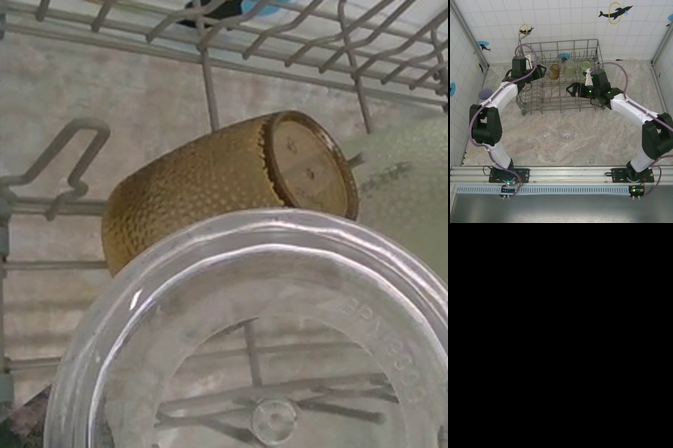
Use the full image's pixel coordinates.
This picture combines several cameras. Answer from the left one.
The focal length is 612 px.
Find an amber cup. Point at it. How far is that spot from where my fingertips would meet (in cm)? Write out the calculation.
Where the fingertips would meet: pixel (278, 416), depth ~ 9.6 cm
Amber cup: pixel (218, 196), depth ~ 20.6 cm
Forward = object depth - fingertip depth = 20.6 - 9.6 = 11.0 cm
Right of the fingertips ~ -1.9 cm
Down from the fingertips ~ -3.6 cm
Distance = sqrt(forward**2 + right**2 + down**2) = sqrt(11.0**2 + (-1.9)**2 + (-3.6)**2) = 11.7 cm
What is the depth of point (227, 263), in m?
0.093
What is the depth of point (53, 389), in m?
0.083
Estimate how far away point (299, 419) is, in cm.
10.1
